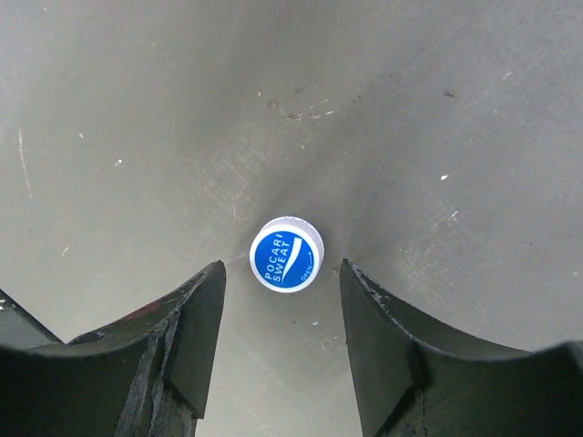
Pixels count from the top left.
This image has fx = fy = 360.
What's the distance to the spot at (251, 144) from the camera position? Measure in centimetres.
15.3
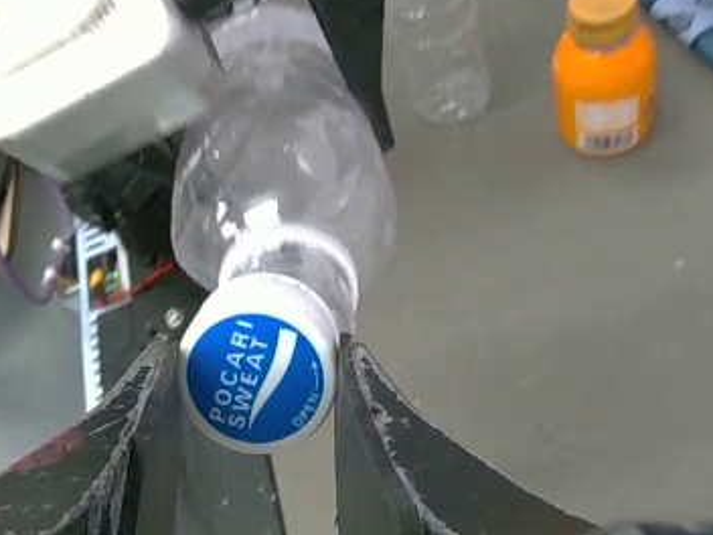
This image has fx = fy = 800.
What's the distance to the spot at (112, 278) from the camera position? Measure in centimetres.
62.3
